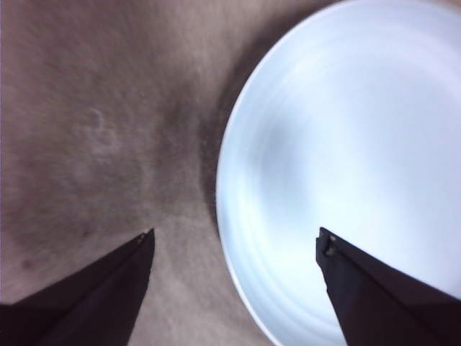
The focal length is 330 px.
Input: Should you shift left or right to be lined up with the plate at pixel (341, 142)?
Output: right
Input: How far in front of the end effector tip, along its axis, is the plate?
Output: 62mm
